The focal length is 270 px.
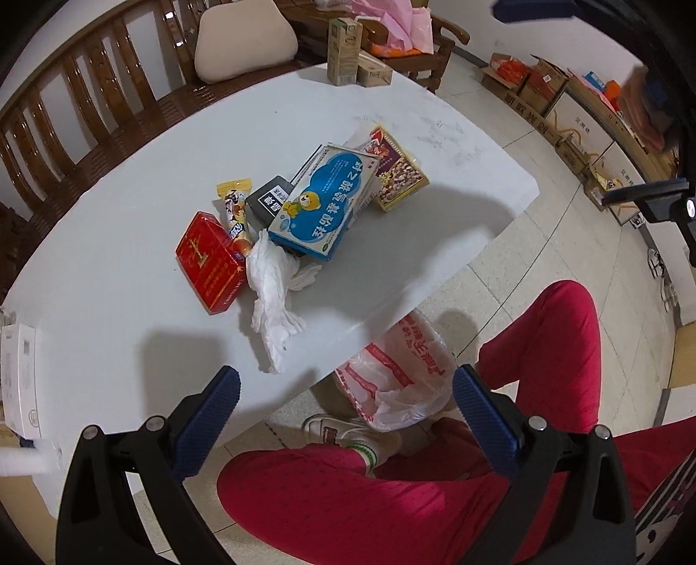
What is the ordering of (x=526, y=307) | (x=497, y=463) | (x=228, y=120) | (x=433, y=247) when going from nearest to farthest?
(x=497, y=463) < (x=433, y=247) < (x=228, y=120) < (x=526, y=307)

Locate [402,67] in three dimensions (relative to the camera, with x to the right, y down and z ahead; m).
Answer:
(0.242, -0.955, 0.814)

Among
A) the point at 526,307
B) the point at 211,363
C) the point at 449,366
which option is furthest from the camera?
the point at 526,307

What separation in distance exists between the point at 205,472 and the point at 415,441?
645 millimetres

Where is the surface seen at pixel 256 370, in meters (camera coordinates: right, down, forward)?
(-0.080, 0.069, 0.223)

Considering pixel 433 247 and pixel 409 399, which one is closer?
pixel 433 247

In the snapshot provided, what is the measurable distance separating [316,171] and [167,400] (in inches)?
10.21

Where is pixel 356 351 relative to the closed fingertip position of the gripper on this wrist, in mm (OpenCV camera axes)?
(10, 18, 105)

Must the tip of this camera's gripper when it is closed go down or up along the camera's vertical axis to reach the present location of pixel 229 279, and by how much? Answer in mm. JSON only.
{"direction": "up", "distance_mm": 46}

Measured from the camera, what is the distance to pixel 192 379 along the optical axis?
214mm

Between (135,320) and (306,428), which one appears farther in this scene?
(306,428)

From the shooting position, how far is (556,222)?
0.976 m

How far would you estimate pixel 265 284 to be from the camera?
204mm

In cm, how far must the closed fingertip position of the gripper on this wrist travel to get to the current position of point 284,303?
10.8

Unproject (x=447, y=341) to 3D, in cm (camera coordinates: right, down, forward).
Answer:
(31.3, 15.2, 77.1)

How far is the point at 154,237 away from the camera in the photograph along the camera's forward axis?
0.836 ft

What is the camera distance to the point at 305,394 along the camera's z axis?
0.698 metres

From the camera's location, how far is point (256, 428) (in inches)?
25.80

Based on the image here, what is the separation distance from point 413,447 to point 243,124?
0.851 metres

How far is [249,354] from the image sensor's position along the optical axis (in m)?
0.226

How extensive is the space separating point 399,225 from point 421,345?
1.138 feet

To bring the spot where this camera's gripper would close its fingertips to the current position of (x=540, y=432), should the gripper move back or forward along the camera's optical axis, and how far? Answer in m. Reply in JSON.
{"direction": "back", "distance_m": 0.074}

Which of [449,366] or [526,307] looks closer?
[449,366]

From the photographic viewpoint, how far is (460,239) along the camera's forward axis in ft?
0.903

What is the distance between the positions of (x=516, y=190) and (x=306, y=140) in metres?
0.305

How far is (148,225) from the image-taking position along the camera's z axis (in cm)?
25.9

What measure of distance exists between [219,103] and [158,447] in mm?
500
